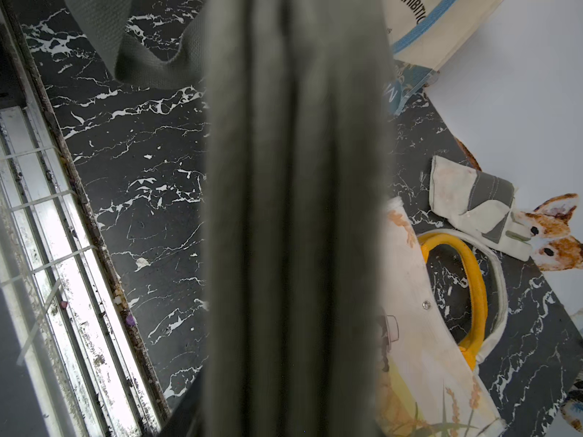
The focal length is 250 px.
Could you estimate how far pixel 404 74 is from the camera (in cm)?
45.3

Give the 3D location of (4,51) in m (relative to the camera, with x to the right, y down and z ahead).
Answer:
(-0.386, -0.210, 0.300)

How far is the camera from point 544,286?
1.765 ft

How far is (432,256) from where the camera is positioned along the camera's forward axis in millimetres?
456

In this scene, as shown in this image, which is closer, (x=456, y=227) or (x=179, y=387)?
(x=179, y=387)

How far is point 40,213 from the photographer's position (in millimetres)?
268

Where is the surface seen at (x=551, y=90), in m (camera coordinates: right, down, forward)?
(0.454, -0.210, 0.472)

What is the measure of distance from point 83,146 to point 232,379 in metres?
0.374

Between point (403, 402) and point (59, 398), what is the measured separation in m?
0.386

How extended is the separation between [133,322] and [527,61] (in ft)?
2.451

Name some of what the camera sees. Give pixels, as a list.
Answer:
- folded bag [295, 226]

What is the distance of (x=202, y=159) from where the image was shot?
0.355 metres

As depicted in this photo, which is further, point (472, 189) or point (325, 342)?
point (472, 189)

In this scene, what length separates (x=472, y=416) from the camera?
332 millimetres

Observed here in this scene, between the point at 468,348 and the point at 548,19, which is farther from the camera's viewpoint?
the point at 548,19

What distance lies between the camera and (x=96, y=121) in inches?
12.58

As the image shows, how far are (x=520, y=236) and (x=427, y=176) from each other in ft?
0.753

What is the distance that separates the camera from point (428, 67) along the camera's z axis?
44.4 centimetres
